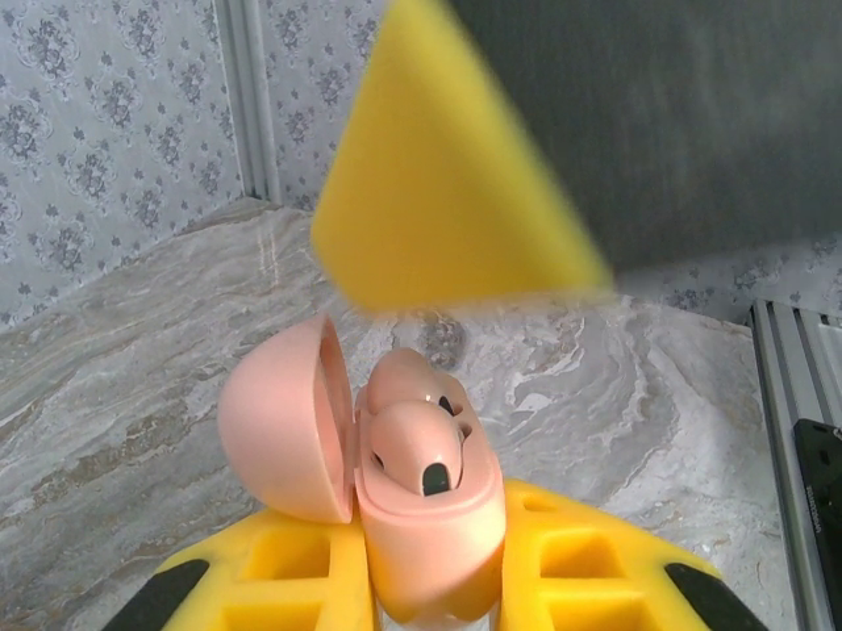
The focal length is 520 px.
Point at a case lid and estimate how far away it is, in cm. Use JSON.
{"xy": [283, 421], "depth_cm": 6.2}
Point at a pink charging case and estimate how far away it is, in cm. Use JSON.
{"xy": [436, 539], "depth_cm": 6.3}
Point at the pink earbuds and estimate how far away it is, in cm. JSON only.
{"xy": [424, 452], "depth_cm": 6.6}
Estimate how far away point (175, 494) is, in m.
0.375
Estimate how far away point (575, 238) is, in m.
0.050
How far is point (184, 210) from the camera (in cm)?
71.4
